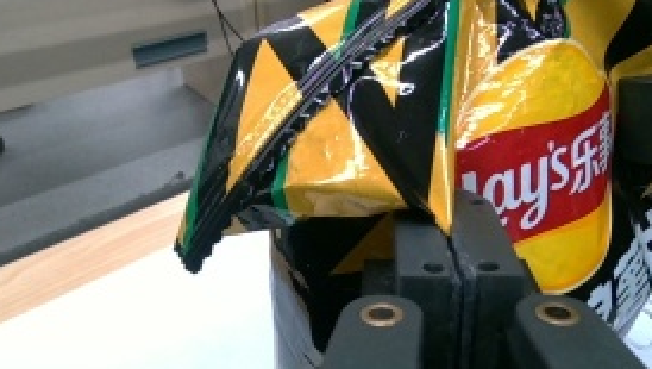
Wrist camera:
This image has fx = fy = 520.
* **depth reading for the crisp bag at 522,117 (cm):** 12.9
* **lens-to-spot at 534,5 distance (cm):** 13.5
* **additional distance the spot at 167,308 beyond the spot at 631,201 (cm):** 26.4
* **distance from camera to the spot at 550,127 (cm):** 13.2
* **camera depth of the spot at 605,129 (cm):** 14.1
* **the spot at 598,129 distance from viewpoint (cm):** 13.8
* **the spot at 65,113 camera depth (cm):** 197.0
